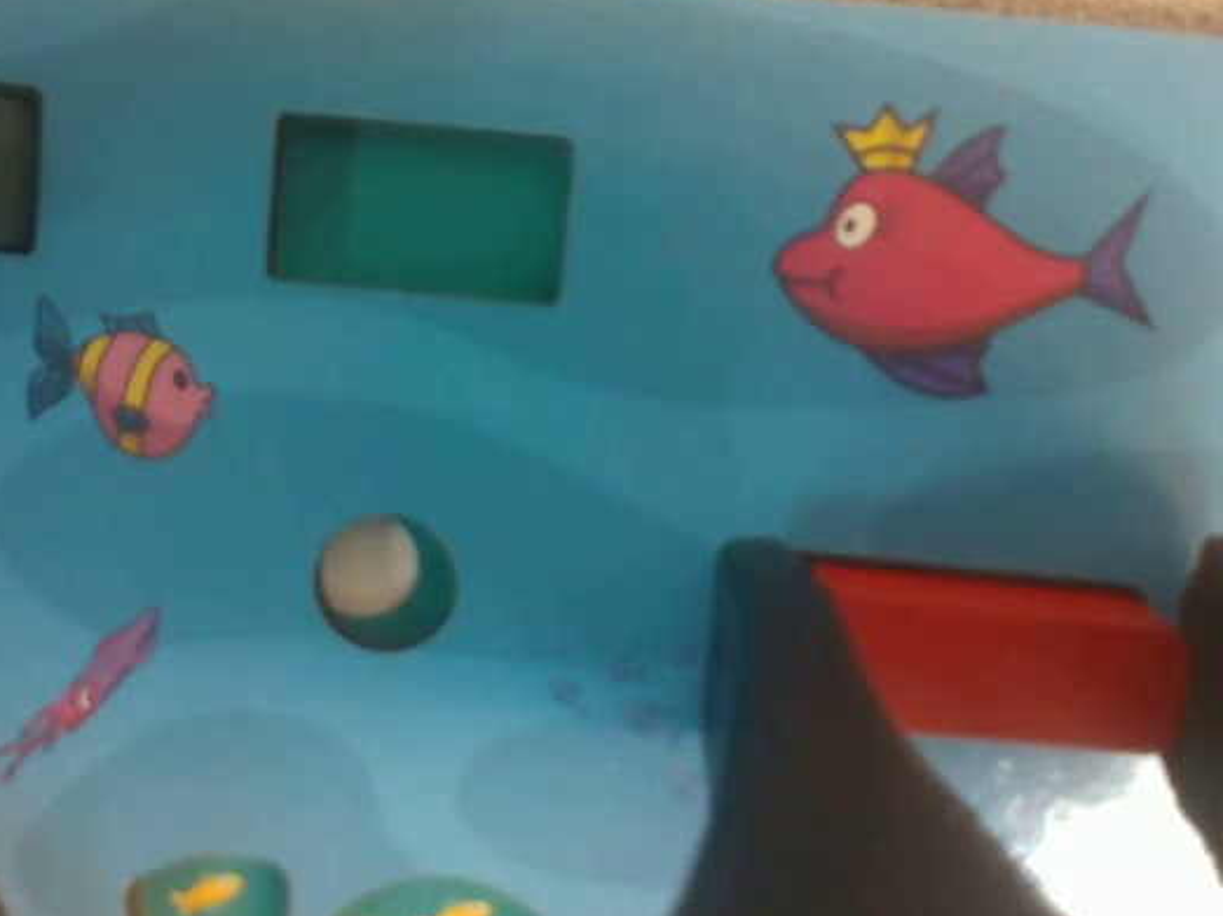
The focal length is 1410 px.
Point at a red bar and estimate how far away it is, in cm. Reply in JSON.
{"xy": [966, 654], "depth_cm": 11.7}
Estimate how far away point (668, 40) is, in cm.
11.9
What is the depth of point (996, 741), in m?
0.117
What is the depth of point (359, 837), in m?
0.130
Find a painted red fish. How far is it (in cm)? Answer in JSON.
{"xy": [141, 387], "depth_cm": 12.5}
